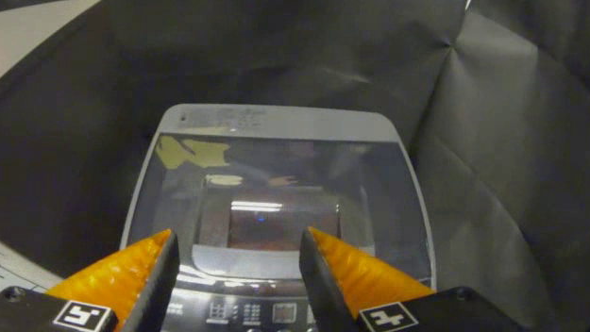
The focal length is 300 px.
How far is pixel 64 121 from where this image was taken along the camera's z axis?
0.764 feet

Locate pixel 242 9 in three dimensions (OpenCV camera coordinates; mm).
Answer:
(-112, -407, 602)

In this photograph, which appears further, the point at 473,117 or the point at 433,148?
the point at 433,148

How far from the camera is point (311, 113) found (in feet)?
1.433

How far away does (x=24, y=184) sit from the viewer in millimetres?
174

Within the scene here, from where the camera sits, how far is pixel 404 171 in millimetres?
412

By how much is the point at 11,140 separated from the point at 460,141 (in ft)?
2.613

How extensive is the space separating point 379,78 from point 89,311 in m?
0.823

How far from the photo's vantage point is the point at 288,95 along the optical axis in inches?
33.21

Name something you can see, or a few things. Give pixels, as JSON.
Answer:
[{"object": "grey top-loading washing machine", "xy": [280, 226]}]

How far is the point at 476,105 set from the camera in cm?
59.1

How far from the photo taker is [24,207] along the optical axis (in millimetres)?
173

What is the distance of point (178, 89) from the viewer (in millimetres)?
768

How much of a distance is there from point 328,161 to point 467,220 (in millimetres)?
492

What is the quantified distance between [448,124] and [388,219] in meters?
0.439

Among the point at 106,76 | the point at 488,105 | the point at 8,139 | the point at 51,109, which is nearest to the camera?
the point at 8,139

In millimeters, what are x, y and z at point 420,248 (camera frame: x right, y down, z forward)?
(158, 123, 344)

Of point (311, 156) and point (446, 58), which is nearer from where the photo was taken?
point (311, 156)
